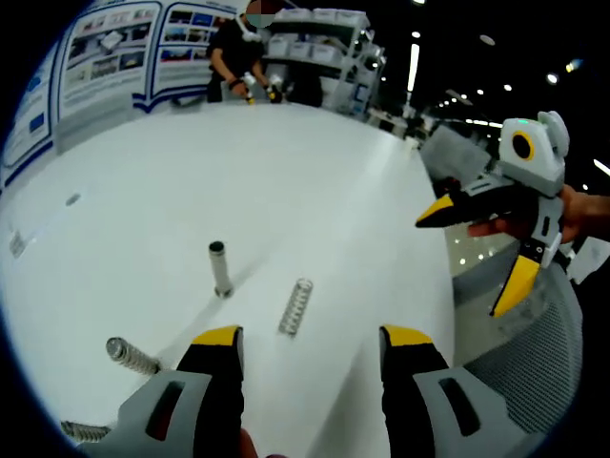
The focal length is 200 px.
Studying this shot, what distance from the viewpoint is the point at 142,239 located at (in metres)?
0.170

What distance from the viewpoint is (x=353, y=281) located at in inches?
7.97

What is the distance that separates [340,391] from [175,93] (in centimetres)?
248.4

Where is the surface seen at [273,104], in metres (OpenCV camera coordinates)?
(-0.225, -0.824, 1.089)

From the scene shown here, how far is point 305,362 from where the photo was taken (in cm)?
13.2

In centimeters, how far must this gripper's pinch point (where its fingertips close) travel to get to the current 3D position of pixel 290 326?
4.1

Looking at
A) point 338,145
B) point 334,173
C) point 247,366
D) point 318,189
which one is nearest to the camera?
point 247,366

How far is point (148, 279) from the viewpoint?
0.142m

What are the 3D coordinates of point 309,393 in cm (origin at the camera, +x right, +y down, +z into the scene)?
(0.1, 11.5, 11.3)

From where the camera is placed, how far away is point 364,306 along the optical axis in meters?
0.181

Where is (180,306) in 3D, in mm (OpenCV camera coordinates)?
(-106, 61, 136)

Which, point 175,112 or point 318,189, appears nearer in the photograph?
point 318,189

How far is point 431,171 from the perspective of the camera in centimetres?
107.6

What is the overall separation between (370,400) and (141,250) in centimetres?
25.6

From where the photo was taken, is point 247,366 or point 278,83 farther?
point 278,83

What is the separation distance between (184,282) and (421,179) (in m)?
0.670

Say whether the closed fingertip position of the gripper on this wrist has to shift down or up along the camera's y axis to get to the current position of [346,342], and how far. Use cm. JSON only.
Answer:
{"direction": "down", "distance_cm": 3.2}

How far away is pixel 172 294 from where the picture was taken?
0.464 ft

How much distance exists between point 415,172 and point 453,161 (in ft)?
2.117

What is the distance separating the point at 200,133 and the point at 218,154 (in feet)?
0.602

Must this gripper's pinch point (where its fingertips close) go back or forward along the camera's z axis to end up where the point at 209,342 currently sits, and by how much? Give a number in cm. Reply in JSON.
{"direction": "back", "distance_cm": 4.3}

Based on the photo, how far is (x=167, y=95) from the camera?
1.320 meters

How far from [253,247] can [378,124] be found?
5.434 metres

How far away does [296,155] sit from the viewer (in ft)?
1.421

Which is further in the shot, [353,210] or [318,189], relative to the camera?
[318,189]

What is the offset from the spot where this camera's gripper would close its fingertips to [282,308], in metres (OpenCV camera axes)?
(-0.025, 0.005, 0.047)

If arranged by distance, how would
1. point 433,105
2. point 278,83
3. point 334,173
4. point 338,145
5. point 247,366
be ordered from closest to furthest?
1. point 247,366
2. point 334,173
3. point 338,145
4. point 278,83
5. point 433,105
